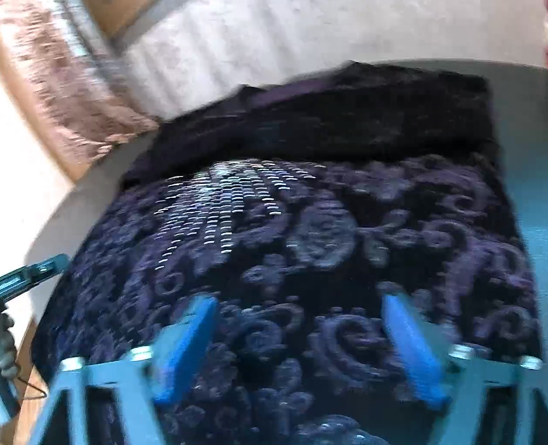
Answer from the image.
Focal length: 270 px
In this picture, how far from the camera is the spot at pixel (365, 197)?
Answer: 16.4 centimetres
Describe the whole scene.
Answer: A dark, velvety piece of fabric with purple paisley-like designs and a fan of sparkling studs is spread over a grey surface with a curved edge. Teal gripper parts with blue tips reach in from the bottom, and part of another teal device shows at the left edge. A rough-textured pinkish-brown material is at the upper left.
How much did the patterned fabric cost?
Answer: Can't tell from the photo.
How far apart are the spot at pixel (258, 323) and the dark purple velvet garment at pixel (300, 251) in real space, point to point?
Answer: 4.9 centimetres
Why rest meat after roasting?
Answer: Resting helps the meat hold on to its juices when it is cut.
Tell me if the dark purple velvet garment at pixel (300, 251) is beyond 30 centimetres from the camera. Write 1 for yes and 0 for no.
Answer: 0
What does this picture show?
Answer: A dark velvety cloth with purple swirling patterns and a burst of shiny studs lies on a grey surface, with blue-tipped gripper fingers in front of it.
